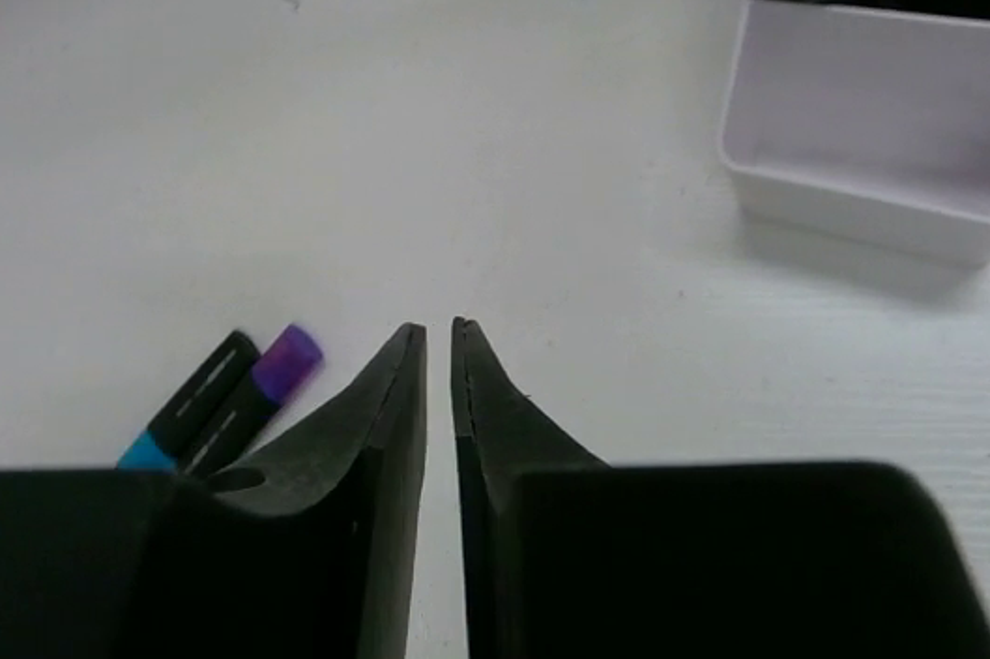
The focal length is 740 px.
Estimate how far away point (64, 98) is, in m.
0.511
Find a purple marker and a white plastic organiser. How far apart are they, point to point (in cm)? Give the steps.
Purple marker: pixel (294, 356), depth: about 36.4 cm
White plastic organiser: pixel (888, 128), depth: about 26.7 cm
Gap in the image plane: about 25.7 cm
Depth gap = 36.4 - 26.7 = 9.7 cm
Total distance = sqrt(gap in the image plane^2 + depth gap^2) = sqrt(25.7^2 + 9.7^2) = 27.5 cm
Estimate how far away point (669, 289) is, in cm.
30.9
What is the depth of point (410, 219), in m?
0.370
